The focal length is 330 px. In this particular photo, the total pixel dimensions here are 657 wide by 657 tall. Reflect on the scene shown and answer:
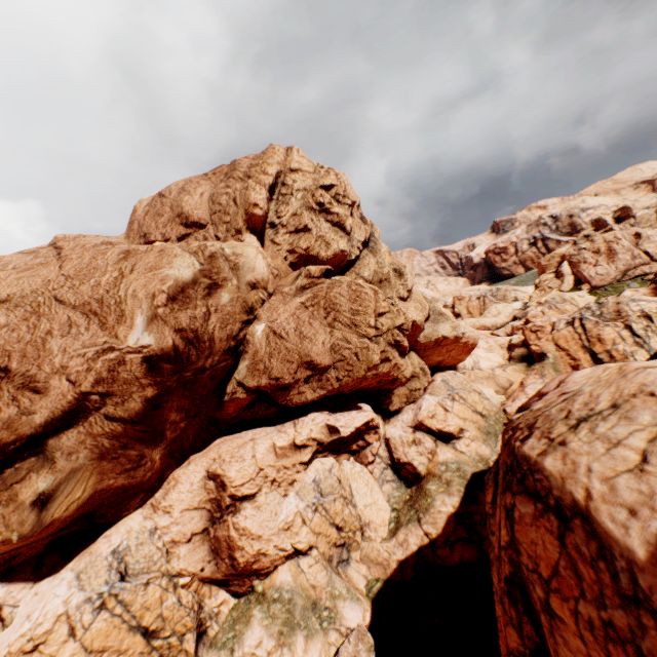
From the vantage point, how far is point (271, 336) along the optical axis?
22.6 m

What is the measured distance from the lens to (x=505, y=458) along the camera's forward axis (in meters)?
9.93

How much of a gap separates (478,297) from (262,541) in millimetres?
61489

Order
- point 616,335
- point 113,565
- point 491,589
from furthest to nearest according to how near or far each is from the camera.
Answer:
point 616,335 > point 491,589 > point 113,565

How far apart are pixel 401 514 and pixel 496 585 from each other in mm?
15844

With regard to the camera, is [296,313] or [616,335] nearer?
[296,313]

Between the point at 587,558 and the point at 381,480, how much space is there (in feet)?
73.5

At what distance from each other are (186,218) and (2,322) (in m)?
16.2

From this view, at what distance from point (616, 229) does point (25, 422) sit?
58893 millimetres

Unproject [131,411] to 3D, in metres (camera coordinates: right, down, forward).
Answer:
(-9.68, 4.07, 16.17)

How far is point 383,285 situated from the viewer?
2912 centimetres

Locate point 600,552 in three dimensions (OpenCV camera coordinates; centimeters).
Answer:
(508, 420, 615)

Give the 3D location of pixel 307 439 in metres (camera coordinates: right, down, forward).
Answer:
(-1.46, 7.73, 22.80)

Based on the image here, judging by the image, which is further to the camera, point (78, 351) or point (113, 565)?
point (113, 565)

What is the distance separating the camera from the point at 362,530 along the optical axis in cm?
2347

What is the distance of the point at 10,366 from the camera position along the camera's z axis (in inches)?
563

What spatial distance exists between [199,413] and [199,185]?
65.0 ft

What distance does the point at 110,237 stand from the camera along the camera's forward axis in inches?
792

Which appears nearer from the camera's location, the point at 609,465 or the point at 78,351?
the point at 609,465

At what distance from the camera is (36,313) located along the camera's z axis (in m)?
14.9

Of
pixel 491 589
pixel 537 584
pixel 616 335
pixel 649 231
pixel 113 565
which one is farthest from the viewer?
pixel 649 231

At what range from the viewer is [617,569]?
5777mm

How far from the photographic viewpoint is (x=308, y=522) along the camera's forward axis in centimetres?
2073
